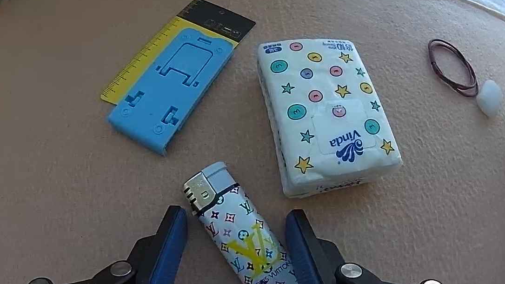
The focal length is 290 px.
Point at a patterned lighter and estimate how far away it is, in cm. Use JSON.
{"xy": [244, 241], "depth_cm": 11.8}
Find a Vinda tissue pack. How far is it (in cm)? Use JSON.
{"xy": [328, 111], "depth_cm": 12.8}
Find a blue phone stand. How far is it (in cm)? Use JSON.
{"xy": [172, 88], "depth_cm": 15.8}
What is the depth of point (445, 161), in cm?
15.0
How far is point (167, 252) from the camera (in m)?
0.091
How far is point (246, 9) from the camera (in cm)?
20.1
